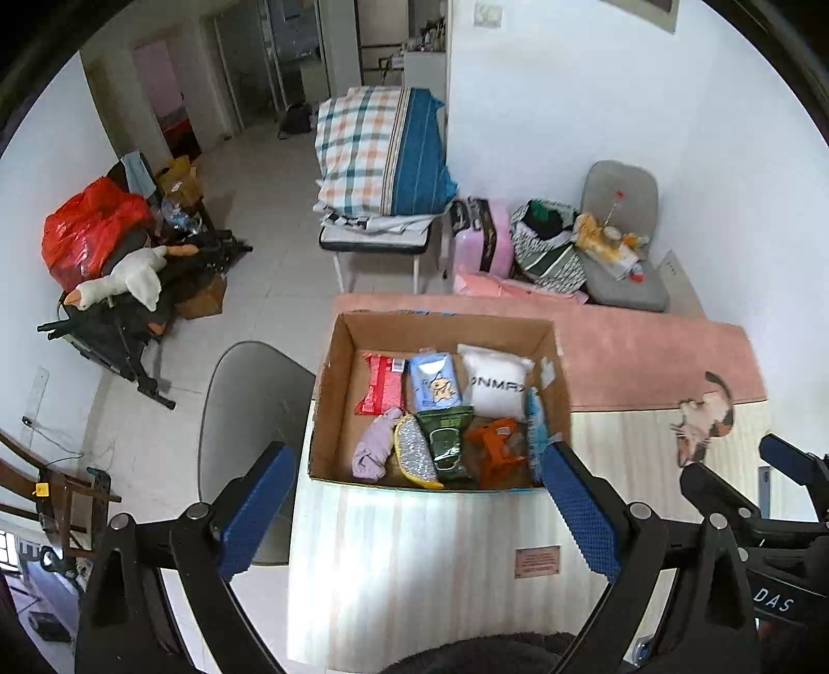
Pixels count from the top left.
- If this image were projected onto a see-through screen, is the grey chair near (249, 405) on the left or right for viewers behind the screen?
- Right.
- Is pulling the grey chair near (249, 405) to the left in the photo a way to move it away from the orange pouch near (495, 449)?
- Yes.
